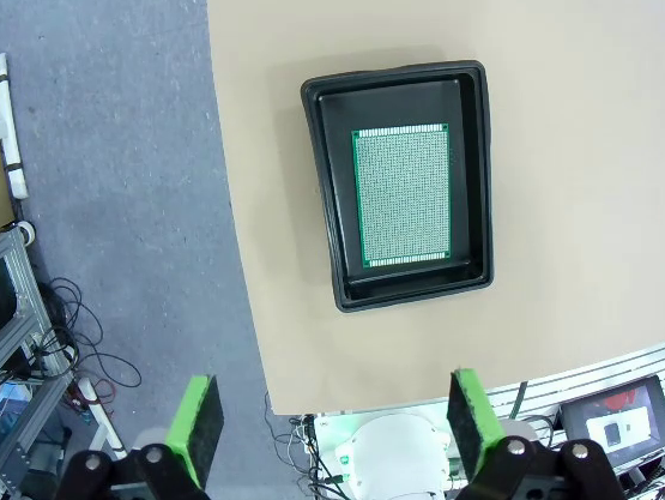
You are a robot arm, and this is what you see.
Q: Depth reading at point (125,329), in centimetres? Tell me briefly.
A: Roughly 139.7 centimeters.
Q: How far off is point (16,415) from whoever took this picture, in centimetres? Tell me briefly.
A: 131.1 centimeters, roughly.
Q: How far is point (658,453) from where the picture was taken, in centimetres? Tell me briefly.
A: 58.8 centimeters, roughly.
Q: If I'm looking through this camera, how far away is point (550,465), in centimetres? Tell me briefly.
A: Close to 8.9 centimeters.
